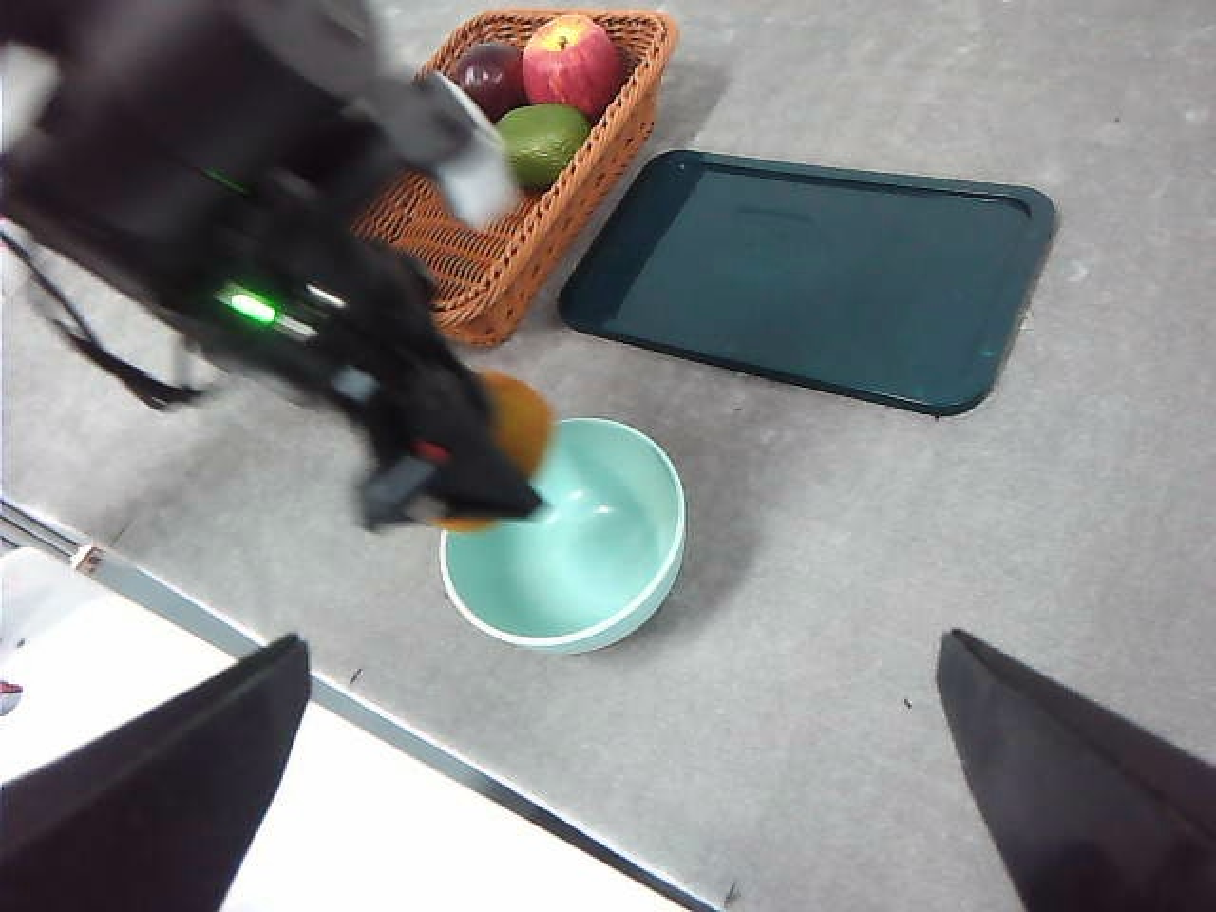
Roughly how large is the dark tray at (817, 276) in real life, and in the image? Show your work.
Real span: about 26.9 cm
Opposite edges: (609, 219), (1023, 311)
Span in the image = sqrt((1023 - 609)^2 + (311 - 219)^2) = 424 px
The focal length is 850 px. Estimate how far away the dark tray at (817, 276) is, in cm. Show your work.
Depth = focal length * real span / span in the image = 850 * 26.9 / 424 = 53.9 cm
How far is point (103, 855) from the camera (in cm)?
8.2
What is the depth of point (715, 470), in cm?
45.9
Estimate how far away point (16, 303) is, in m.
0.744
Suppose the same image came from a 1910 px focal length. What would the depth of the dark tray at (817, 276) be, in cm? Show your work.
Depth = focal length * real span / span in the image = 1910 * 26.9 / 424 = 121.2 cm
